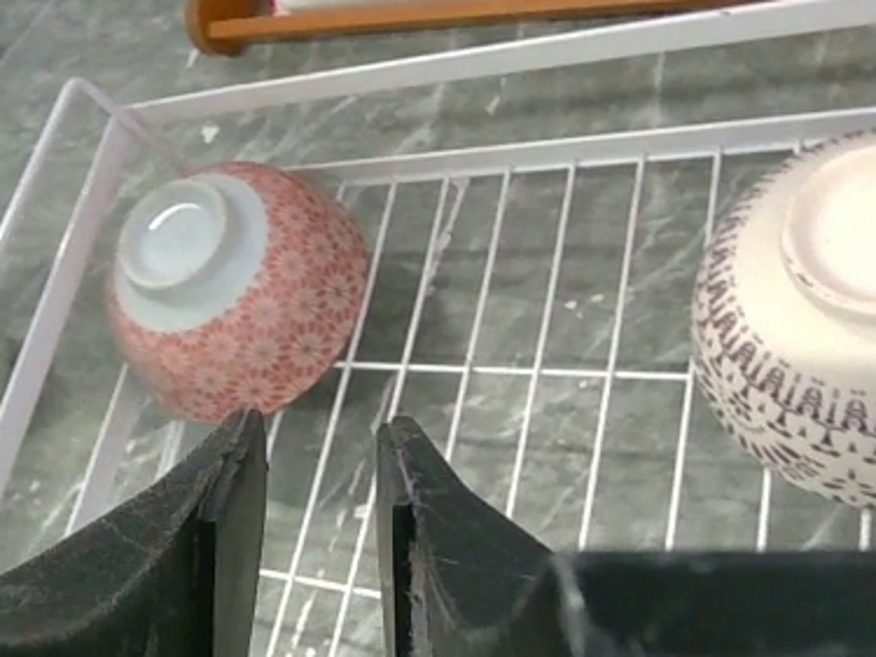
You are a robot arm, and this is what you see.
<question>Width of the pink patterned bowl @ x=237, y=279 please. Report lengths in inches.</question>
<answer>Around 4.1 inches</answer>
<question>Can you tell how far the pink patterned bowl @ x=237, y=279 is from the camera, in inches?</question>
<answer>Around 13.5 inches</answer>
